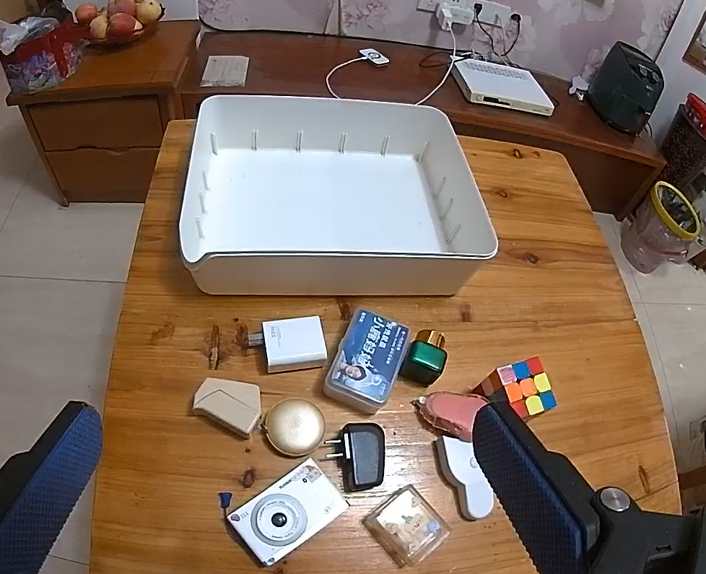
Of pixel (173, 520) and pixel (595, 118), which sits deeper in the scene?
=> pixel (595, 118)
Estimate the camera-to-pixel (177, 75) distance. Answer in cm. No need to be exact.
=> about 93 centimeters
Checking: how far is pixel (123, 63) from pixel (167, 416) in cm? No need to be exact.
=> about 98 centimeters
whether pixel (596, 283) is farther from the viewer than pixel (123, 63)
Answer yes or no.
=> no
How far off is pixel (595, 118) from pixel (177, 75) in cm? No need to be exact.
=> about 140 centimeters
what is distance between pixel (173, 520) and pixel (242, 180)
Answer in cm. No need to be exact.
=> about 39 centimeters
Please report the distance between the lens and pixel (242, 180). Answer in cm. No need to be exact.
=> about 52 centimeters
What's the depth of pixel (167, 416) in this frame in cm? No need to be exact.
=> about 36 centimeters
